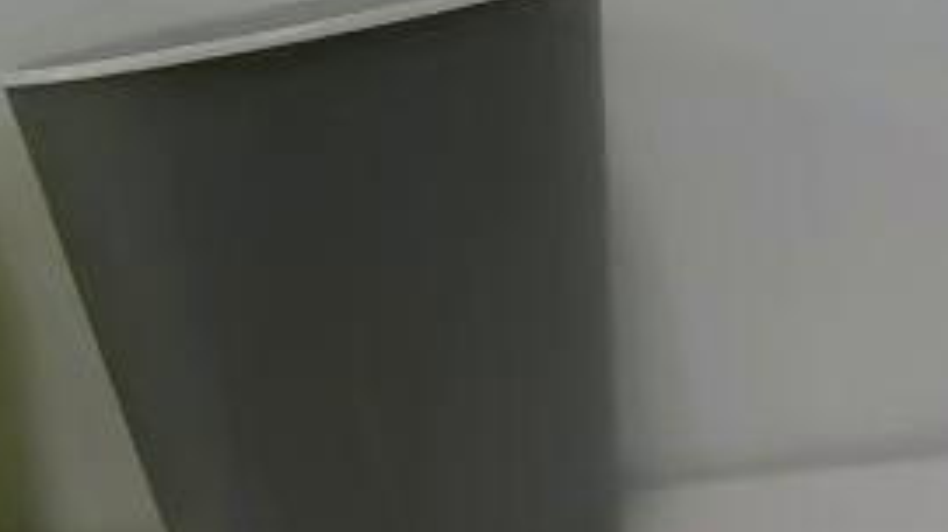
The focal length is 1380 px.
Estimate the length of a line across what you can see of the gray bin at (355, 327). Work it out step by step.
Actual size ≈ 16.1 cm
Opposite edges: (128, 418), (606, 311)
Apparent size = √((606 - 128)² + (418 - 311)²) = 490 px
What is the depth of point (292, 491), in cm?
42.9
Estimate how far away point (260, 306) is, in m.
0.40
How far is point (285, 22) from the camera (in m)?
0.55
